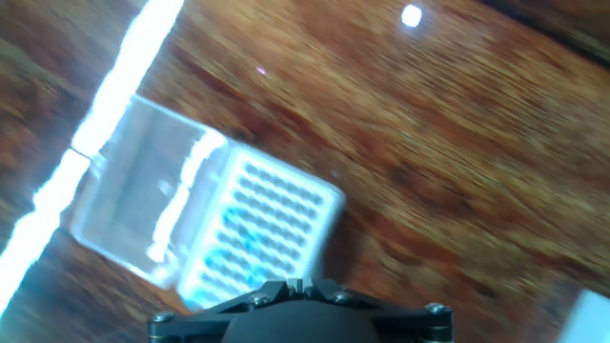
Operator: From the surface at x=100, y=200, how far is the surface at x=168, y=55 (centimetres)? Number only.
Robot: 13.8
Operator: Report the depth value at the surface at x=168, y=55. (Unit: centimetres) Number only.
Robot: 37.1
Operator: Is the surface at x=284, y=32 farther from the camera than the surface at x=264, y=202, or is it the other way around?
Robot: surface at x=284, y=32
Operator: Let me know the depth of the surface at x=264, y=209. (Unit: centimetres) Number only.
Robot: 31.5
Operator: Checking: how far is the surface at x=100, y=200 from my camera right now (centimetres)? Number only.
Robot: 37.5
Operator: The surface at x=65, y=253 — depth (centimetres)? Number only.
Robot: 37.7
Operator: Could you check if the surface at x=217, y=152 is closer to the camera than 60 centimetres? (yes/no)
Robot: Yes
